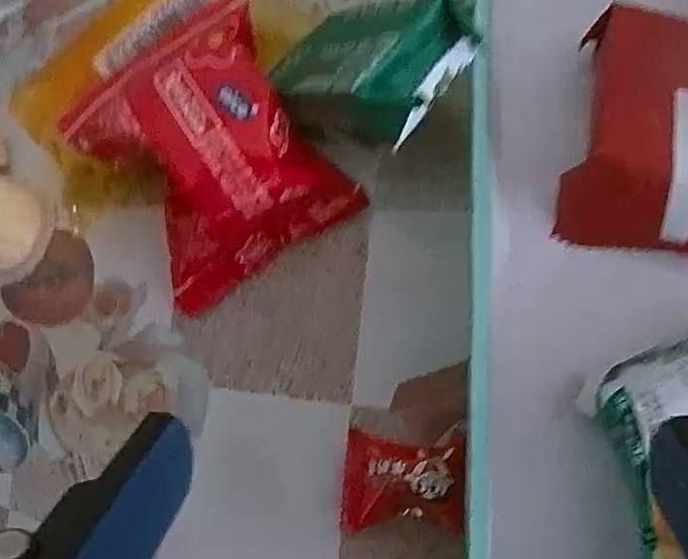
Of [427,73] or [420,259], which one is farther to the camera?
[420,259]

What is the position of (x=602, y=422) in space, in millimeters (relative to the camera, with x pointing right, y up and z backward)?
(69, -39, -150)

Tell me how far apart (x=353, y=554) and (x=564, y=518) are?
0.200 ft

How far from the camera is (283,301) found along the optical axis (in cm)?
19.2

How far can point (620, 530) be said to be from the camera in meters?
0.144

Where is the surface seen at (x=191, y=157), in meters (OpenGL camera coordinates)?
(-0.043, 0.034, -0.165)

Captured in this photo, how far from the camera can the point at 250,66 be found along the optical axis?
16.8 cm

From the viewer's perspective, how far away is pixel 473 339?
0.467ft

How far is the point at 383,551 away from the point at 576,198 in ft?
0.377

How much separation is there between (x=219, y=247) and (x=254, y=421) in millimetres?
54

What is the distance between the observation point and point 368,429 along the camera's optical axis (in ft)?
0.570

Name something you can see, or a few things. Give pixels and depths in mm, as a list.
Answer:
- teal-rimmed tray (485, 263): 153 mm
- small red candy (405, 475): 151 mm

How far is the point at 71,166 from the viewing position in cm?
19.4

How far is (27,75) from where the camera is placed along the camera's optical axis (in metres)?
0.262

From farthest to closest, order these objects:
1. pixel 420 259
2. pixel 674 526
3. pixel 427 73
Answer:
pixel 420 259
pixel 427 73
pixel 674 526

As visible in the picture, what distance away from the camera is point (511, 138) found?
0.183 meters

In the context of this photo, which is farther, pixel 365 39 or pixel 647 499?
pixel 365 39

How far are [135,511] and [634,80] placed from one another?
0.161 m
